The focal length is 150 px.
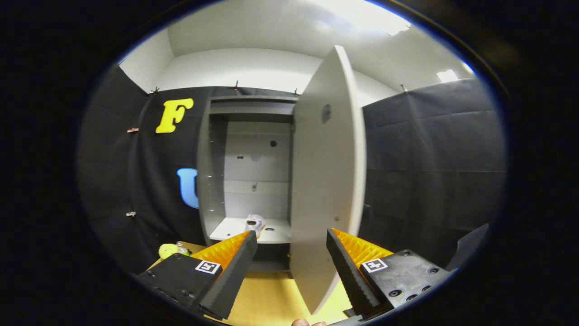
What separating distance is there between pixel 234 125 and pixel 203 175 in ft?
1.36

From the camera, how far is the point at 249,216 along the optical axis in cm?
68.0

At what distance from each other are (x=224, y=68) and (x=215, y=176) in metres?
1.07

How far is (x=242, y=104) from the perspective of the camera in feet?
1.57

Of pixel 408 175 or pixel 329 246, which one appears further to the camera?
pixel 408 175

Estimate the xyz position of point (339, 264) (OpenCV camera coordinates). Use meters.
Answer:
(0.036, 0.086, 0.089)

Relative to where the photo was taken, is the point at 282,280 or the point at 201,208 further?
the point at 282,280

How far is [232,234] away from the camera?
1.589ft

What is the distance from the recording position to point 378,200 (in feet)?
3.04

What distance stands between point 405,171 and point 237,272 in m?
1.00

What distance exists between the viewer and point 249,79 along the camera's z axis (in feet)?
3.05

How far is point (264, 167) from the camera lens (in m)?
0.77

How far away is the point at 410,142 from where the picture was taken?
2.290ft

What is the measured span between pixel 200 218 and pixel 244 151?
0.45 metres

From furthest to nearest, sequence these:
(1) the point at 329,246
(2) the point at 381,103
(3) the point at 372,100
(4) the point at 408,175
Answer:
(3) the point at 372,100, (2) the point at 381,103, (4) the point at 408,175, (1) the point at 329,246

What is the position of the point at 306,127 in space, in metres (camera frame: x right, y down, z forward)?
(0.036, -0.132, 0.396)

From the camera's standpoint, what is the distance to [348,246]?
0.10m

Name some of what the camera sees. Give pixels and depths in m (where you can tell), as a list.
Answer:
- grey shoe cabinet (213,180): 0.554 m
- wooden floor (271,294)
- pale shoe (254,222): 0.599 m
- small bottle (181,249)
